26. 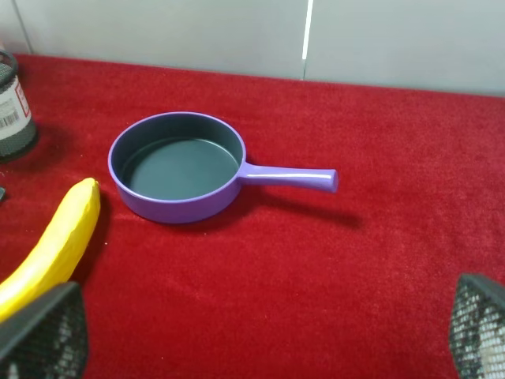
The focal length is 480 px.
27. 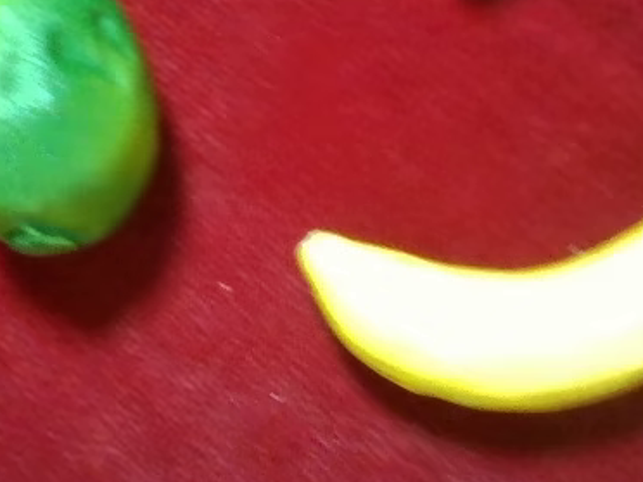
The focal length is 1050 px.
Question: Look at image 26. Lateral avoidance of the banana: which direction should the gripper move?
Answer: right

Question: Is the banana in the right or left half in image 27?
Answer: right

